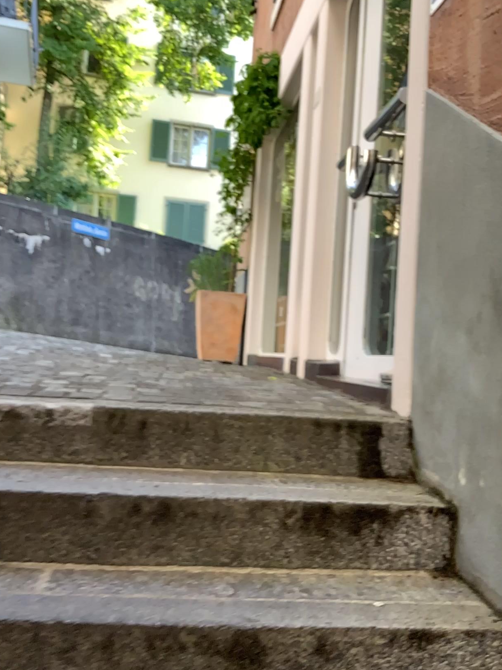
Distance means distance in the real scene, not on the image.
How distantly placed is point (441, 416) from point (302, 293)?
214 centimetres

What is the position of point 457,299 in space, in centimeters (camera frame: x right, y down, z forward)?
(52, -9, 166)

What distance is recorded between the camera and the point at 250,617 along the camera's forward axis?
1.30 m

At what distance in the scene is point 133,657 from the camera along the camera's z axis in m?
1.24

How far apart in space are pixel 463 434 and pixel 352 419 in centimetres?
38

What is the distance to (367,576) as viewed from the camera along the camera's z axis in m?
1.54

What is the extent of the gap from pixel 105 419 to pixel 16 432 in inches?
9.4

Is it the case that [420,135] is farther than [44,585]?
Yes

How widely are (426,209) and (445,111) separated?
0.27m

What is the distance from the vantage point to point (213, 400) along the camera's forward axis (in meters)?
2.12

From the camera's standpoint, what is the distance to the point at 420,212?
1.93 m

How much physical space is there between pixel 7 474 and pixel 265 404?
31.8 inches

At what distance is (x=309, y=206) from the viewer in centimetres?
394

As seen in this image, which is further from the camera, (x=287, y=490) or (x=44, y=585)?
(x=287, y=490)

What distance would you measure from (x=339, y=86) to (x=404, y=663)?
10.2ft

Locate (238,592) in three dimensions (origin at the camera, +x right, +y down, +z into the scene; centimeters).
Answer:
(-3, 54, 140)

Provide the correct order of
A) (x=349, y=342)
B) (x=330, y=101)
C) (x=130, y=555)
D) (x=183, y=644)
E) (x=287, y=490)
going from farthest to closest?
(x=330, y=101), (x=349, y=342), (x=287, y=490), (x=130, y=555), (x=183, y=644)

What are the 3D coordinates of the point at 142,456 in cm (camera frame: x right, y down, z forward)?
(-30, 33, 183)

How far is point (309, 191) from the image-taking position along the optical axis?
13.0ft

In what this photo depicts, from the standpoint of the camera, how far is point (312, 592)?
4.68 feet

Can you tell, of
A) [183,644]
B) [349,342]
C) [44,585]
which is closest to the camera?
[183,644]

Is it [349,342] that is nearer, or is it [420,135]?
[420,135]

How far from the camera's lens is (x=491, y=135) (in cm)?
155
